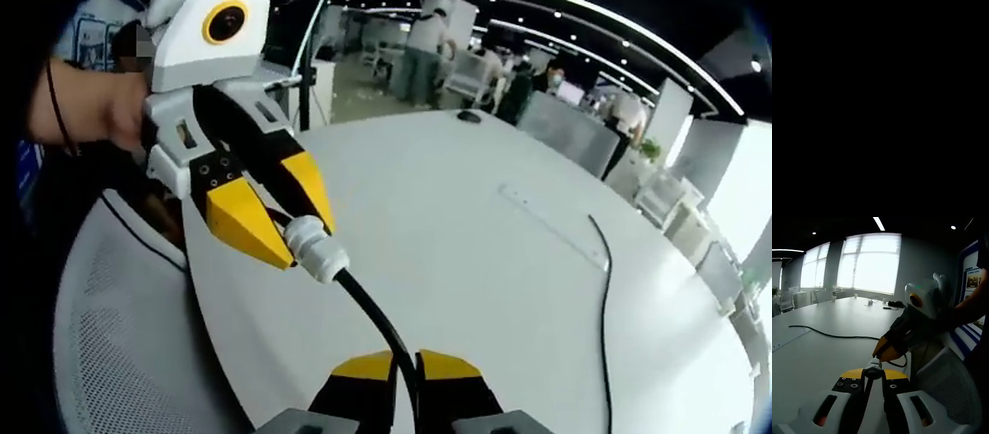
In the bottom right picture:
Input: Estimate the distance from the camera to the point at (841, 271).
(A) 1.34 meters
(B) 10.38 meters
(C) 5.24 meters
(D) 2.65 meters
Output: D
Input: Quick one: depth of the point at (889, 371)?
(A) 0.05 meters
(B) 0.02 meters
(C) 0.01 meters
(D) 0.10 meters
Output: D
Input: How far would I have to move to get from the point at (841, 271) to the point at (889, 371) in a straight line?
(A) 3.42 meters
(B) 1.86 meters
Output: A
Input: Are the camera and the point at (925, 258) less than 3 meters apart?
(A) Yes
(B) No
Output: A
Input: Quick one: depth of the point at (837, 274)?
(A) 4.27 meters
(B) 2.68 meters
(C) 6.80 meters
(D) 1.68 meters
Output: B
